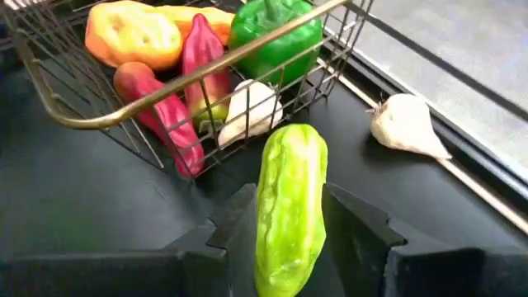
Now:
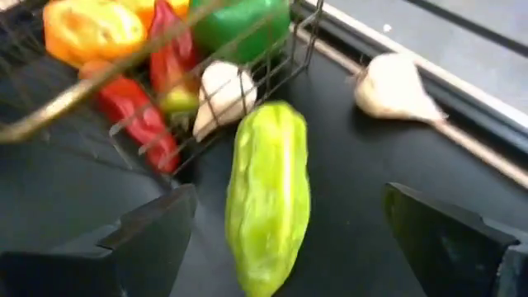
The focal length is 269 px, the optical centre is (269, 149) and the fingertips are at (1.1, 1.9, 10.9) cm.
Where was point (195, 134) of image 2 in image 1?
[223, 142]
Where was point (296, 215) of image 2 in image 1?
[318, 229]
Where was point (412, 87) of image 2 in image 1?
[424, 126]
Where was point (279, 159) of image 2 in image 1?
[306, 175]
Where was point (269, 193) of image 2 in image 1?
[295, 205]
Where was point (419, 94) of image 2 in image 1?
[430, 133]
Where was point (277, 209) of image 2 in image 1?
[302, 221]
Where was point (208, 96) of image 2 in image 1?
[247, 110]
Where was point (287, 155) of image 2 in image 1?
[313, 172]
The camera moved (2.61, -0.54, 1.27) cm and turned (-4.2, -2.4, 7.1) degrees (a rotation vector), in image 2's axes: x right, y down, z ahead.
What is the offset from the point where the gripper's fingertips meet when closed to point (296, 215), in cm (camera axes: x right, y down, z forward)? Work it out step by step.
Match in image 1: (318, 229)
Lens distortion: small
Corrected for the turn = (318, 229) rotated by (4.2, 2.4, -7.1) degrees = (337, 201)
Disparity in x = 337 - 296 = 41 px
Pixels from centre = 337 - 269 = 68 px
Depth = (focal length * move right - pixels from centre * move ahead) / disparity = (269 * 2.61 - 68 * 1.27) / 41 = (702.09 - 86.36) / 41 = 615.73 / 41 = 15.0 cm
Right of the camera = (x - centre x) * depth / focal length = (296 - 269) * 15.0 / 269 = 1.5 cm
Down from the camera = (y - centre y) * depth / focal length = (215 - 149) * 15.0 / 269 = 3.7 cm
From the fingertips = (right, down, depth) - fingertips = (1.5, 3.7, 15.0) - (1.1, 1.9, 10.9) = (0.4, 1.8, 4.1) cm
Would the fingertips close on that exact spot? no
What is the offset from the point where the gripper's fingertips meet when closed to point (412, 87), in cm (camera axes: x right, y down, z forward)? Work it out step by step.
Match in image 1: (424, 126)
Lens distortion: small
Corrected for the turn = (424, 126) rotated by (4.2, 2.4, -7.1) degrees = (436, 85)
Disparity in x = 436 - 412 = 24 px
Pixels from centre = 436 - 269 = 167 px
Depth = (focal length * move right - pixels from centre * move ahead) / disparity = (269 * 2.61 - 167 * 1.27) / 24 = (702.09 - 212.09) / 24 = 490 / 24 = 20.4 cm
Right of the camera ≈ 11.0 cm
Down from the camera ≈ -4.7 cm
From the fingertips = (right, down, depth) - fingertips = (11.0, -4.7, 20.4) - (1.1, 1.9, 10.9) = (9.9, -6.6, 9.5) cm
Would the fingertips close on that exact spot? no
